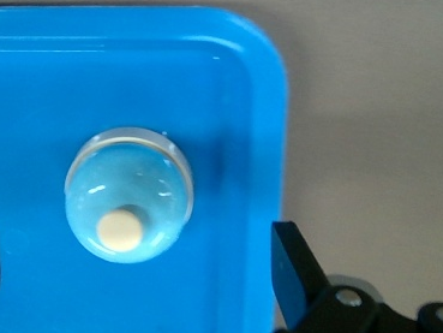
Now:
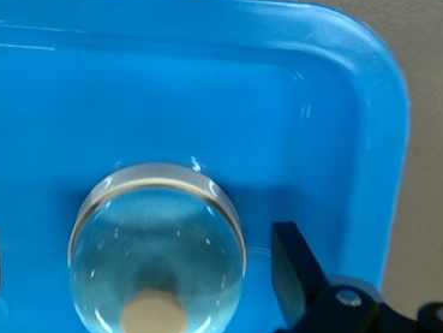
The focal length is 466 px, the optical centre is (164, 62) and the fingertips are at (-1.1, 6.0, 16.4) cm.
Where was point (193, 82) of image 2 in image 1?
[146, 67]
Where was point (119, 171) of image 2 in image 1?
[100, 133]
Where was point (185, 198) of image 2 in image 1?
[143, 150]
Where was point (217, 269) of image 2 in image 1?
[168, 196]
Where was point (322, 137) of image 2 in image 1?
[236, 99]
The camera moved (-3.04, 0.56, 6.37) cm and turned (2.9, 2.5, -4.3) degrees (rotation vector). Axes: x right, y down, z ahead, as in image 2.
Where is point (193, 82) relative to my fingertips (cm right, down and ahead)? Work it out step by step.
In image 1: (146, 67)
Lens distortion: small
Without the rotation = (146, 67) rotated by (-2.9, -2.5, 4.3) degrees = (124, 89)
Parallax in x = 124 - 193 = -69 px
Pixels from centre = 124 - 164 = -40 px
Depth = (focal length * move right - pixels from centre * move ahead) / parallax = (466 * (-3.04) - (-40) * 6.37) / (-69) = (-1416.64 - (-254.8)) / (-69) = -1161.84 / (-69) = 16.8 cm
Right of the camera = (x - centre x) * depth / focal length = (193 - 164) * 16.8 / 466 = 1.0 cm
Down from the camera = (y - centre y) * depth / focal length = (82 - 62) * 16.8 / 466 = 0.7 cm
From the fingertips = (right, down, depth) - fingertips = (1.0, 0.7, 16.8) - (-1.1, 6.0, 16.4) = (2.1, -5.3, 0.4) cm
Would closing now pinch that exact spot? no
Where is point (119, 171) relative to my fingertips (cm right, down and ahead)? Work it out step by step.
In image 1: (100, 133)
Lens distortion: small
Without the rotation = (100, 133) rotated by (-2.9, -2.5, 4.3) degrees = (72, 152)
Parallax in x = 72 - 119 = -47 px
Pixels from centre = 72 - 164 = -92 px
Depth = (focal length * move right - pixels from centre * move ahead) / parallax = (466 * (-3.04) - (-92) * 6.37) / (-47) = (-1416.64 - (-586.04)) / (-47) = -830.6 / (-47) = 17.7 cm
Right of the camera = (x - centre x) * depth / focal length = (119 - 164) * 17.7 / 466 = -1.7 cm
Down from the camera = (y - centre y) * depth / focal length = (171 - 62) * 17.7 / 466 = 4.1 cm
From the fingertips = (right, down, depth) - fingertips = (-1.7, 4.1, 17.7) - (-1.1, 6.0, 16.4) = (-0.6, -1.9, 1.3) cm
Would closing now pinch that exact spot? no
